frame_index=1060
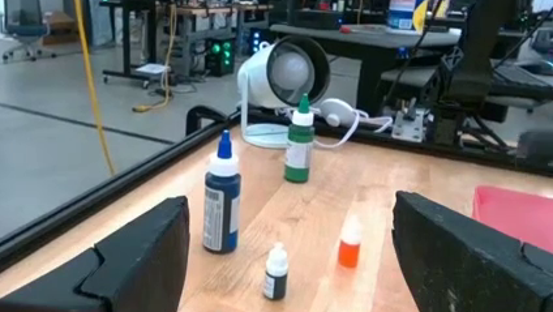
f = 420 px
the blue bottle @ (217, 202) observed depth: 38.5 cm
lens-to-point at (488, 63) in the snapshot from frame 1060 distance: 64.2 cm
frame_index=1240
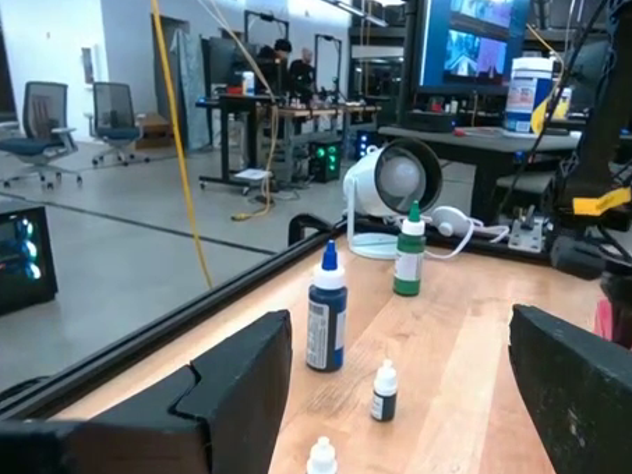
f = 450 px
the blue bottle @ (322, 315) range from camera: 38.4 cm
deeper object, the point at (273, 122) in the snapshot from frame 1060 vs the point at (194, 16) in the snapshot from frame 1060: The point at (194, 16) in the snapshot from frame 1060
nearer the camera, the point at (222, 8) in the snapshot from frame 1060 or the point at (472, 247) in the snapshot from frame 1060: The point at (472, 247) in the snapshot from frame 1060
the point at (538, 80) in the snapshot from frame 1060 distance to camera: 92.7 cm
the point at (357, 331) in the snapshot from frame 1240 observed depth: 47.2 cm
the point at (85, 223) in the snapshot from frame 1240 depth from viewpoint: 307.6 cm
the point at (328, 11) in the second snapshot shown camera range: 462.0 cm
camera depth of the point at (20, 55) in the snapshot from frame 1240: 471.5 cm
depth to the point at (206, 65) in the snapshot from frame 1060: 382.4 cm
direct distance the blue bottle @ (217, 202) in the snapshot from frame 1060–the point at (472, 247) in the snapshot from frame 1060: 32.2 cm
